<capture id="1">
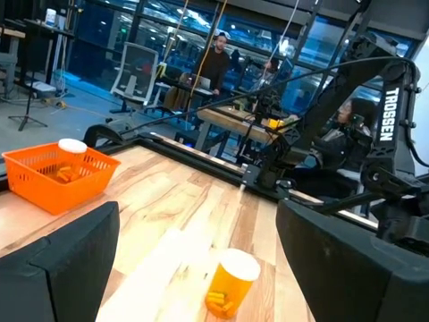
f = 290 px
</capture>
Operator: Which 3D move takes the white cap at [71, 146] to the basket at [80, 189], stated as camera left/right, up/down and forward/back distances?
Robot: 0.035 meters right; 0.064 meters down; 0.065 meters back
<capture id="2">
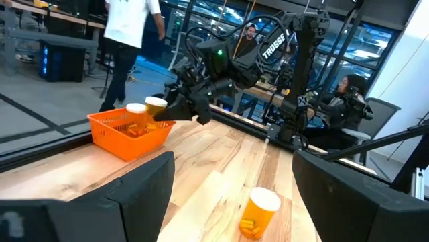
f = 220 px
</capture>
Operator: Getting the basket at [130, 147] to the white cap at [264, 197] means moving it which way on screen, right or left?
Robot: right
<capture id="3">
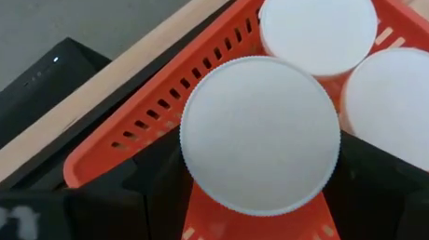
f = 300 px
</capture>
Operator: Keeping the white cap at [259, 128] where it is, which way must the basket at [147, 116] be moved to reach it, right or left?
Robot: right
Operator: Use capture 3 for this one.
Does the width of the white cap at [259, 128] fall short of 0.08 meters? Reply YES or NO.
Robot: YES
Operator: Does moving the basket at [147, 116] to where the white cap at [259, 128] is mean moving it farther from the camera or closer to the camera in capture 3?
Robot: closer
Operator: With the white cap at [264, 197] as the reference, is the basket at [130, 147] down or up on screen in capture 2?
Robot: up
